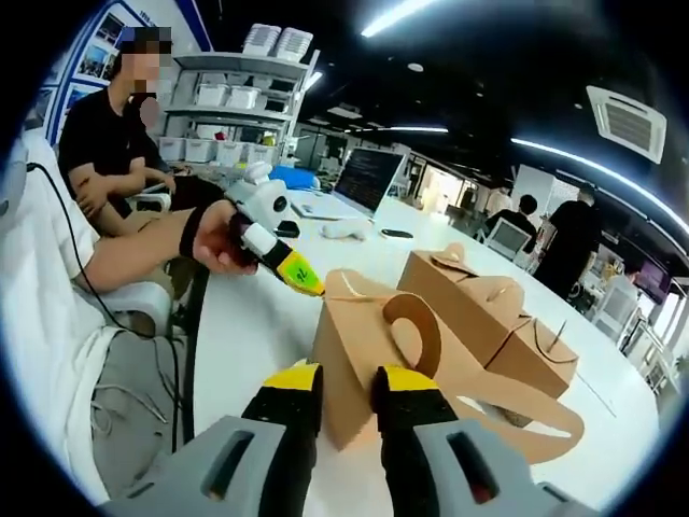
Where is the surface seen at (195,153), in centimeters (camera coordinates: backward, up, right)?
(-156.2, 99.1, -142.7)

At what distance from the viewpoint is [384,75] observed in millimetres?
2824

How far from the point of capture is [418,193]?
17.332 feet

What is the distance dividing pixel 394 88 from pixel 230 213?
14.326 ft

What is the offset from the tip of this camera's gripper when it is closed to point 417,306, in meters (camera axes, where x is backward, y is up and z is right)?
(-0.010, 0.026, 0.032)

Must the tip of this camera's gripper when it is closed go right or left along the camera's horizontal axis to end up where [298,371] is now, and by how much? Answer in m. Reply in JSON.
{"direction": "left", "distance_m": 0.035}

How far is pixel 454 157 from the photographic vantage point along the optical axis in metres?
4.82

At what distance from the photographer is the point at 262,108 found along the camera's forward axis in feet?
8.25

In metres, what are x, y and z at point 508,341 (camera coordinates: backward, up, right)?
(-0.186, -0.087, 0.169)

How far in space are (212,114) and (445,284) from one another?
246.3cm

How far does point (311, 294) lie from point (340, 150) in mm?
5962

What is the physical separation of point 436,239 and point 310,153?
18.117ft

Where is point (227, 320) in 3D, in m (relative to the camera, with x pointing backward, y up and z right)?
(-0.217, -0.066, -0.134)

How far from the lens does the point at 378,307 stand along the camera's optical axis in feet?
0.54

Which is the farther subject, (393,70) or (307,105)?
(307,105)

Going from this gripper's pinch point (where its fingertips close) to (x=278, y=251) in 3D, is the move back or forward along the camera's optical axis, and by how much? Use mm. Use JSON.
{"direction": "forward", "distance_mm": 85}

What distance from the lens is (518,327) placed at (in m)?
0.19

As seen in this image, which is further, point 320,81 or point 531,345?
point 320,81

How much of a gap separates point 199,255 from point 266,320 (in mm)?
116

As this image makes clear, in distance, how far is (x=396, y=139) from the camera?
5187mm

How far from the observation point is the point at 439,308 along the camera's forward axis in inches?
10.92

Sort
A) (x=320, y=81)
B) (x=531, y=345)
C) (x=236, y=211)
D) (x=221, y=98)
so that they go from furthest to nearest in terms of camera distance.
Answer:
(x=320, y=81), (x=221, y=98), (x=236, y=211), (x=531, y=345)

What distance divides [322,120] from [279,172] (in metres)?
5.24

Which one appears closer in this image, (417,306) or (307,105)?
(417,306)

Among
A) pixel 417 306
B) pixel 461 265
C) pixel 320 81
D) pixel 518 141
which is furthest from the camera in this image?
pixel 320 81

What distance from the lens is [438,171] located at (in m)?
5.04

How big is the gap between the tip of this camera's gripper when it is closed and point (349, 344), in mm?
13
